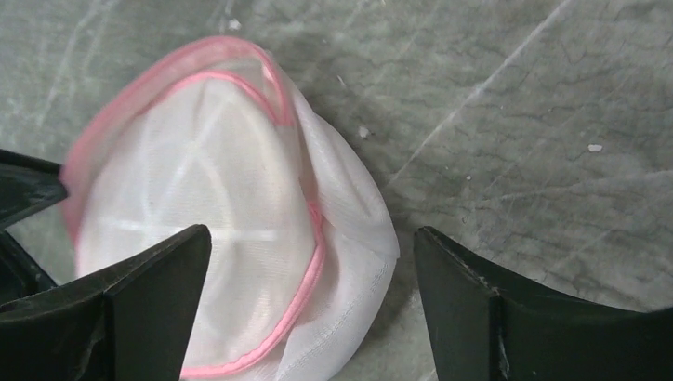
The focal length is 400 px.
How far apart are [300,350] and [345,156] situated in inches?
3.43

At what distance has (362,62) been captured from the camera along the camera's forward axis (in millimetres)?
202

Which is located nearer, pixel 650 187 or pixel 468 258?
pixel 468 258

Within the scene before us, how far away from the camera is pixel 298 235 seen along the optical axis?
0.570 feet

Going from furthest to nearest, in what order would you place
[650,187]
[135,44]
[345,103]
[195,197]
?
[135,44] → [345,103] → [195,197] → [650,187]

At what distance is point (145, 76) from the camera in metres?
0.209

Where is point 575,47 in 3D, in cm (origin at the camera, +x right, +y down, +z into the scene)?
(9.4, -5.6, 15.8)

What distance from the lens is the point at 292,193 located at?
0.564 ft

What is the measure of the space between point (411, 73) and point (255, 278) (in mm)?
119

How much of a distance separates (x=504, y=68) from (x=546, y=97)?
2.1 centimetres

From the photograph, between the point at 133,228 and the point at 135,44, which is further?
the point at 135,44

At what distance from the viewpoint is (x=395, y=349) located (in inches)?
7.75

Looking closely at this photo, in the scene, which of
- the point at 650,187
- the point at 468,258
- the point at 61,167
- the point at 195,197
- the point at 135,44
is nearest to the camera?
the point at 468,258

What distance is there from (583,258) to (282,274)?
12.2 cm

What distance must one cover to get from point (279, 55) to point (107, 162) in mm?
116

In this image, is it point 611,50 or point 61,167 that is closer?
point 611,50

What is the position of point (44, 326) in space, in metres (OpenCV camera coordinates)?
(-0.046, 0.022, 0.063)

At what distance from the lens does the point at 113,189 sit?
0.718ft

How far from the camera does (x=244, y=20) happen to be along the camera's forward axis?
239 millimetres

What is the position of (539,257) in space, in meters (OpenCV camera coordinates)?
(0.083, 0.027, 0.166)

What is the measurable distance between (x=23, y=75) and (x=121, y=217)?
0.278 meters

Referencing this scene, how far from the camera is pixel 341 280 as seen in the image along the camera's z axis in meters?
0.173

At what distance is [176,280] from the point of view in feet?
0.382
